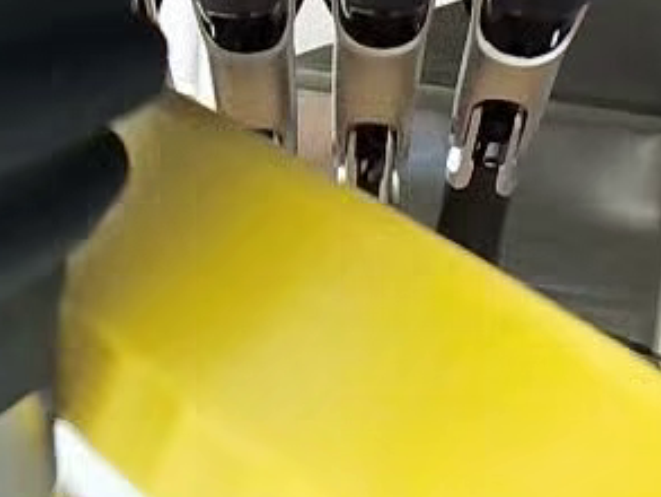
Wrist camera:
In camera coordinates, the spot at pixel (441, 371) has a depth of 7.4 cm.
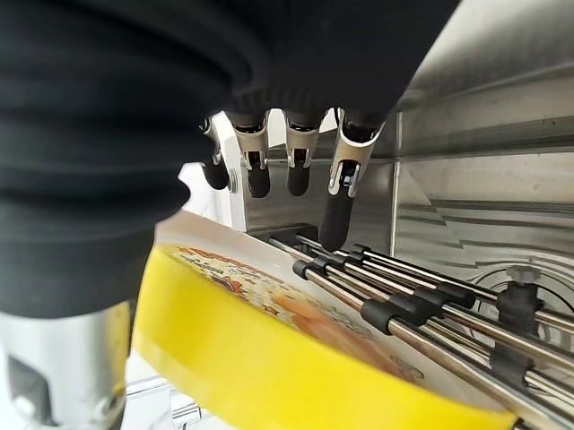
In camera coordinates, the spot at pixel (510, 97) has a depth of 26.1 cm.
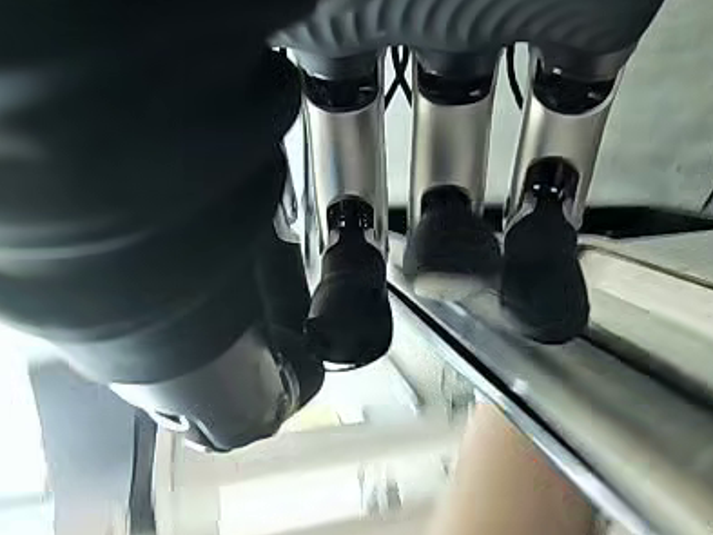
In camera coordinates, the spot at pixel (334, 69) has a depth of 12.1 cm.
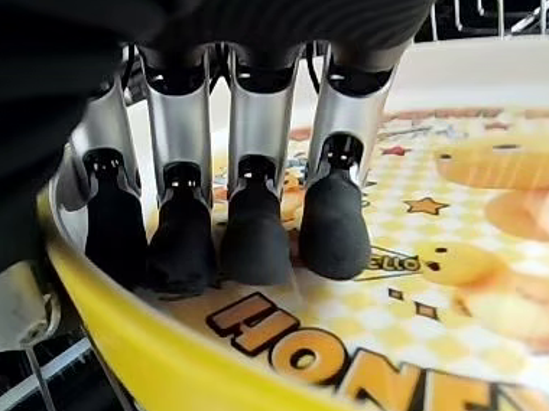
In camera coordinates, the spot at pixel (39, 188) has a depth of 6.5 cm.
